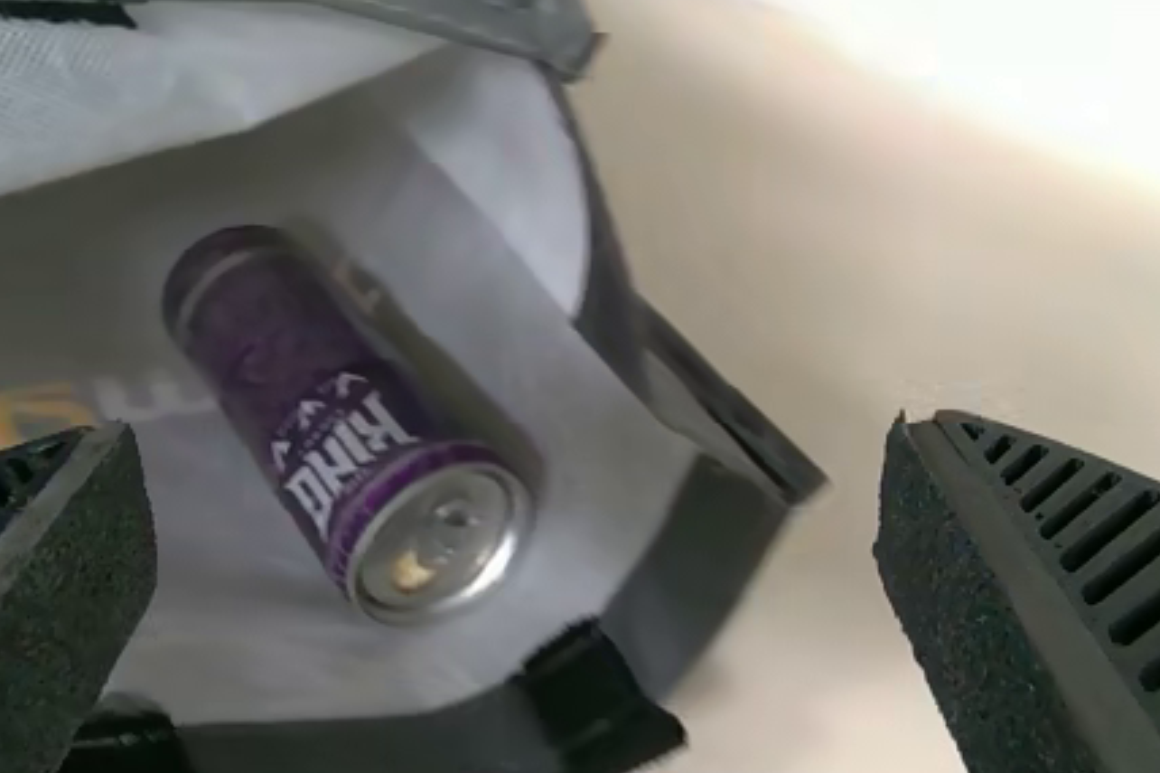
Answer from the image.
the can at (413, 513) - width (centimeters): 4.9
